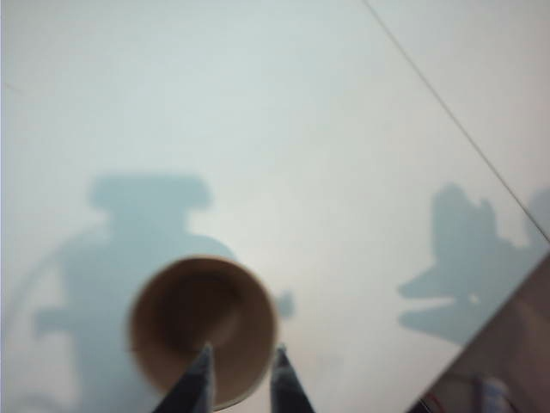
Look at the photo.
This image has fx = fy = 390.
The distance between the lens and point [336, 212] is 349 mm.
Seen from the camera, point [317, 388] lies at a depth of 323 mm.
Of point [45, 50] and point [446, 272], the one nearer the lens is point [45, 50].
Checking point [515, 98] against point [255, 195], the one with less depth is point [255, 195].
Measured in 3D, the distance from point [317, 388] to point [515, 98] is 350 mm.
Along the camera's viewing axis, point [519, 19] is 427 mm out.
